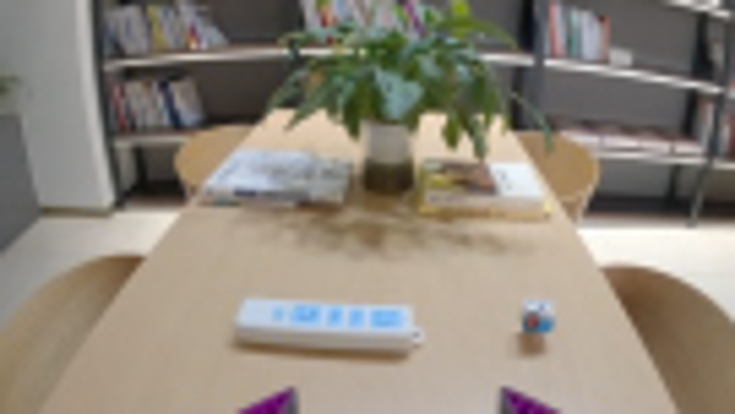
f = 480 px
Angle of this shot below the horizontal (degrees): 27 deg
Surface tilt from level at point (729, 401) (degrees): 65 deg
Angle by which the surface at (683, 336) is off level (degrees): 66 deg
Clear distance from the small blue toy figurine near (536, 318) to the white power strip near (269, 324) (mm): 112 mm
